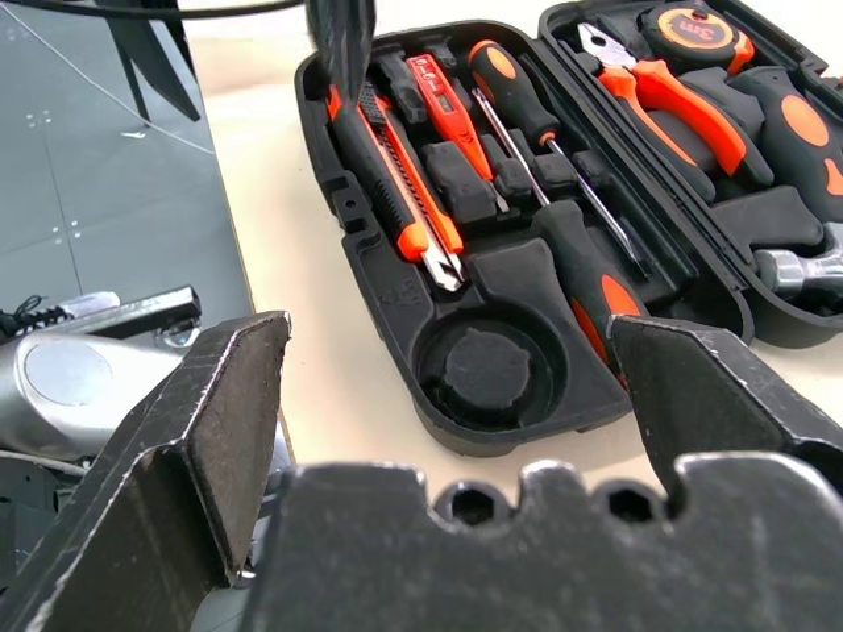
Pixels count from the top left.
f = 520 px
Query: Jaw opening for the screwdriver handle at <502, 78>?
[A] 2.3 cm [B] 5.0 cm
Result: [A]
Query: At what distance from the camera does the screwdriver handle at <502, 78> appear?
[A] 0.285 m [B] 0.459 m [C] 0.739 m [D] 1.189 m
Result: [A]
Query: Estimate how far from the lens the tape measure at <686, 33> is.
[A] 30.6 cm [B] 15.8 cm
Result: [A]
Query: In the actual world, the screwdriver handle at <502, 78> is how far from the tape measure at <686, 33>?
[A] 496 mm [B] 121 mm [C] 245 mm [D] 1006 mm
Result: [B]
